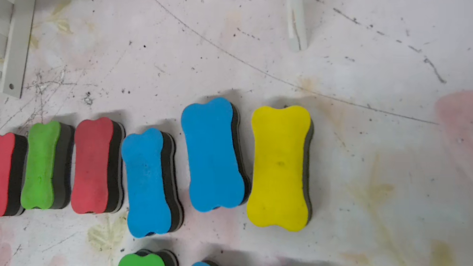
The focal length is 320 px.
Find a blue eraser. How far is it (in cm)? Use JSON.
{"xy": [220, 186], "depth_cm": 20.8}
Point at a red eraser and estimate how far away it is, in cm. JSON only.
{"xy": [7, 148], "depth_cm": 29.3}
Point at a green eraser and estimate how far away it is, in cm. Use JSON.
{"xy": [48, 168], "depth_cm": 26.8}
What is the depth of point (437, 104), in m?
0.187
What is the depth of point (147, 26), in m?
0.288
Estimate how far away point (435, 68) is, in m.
0.192
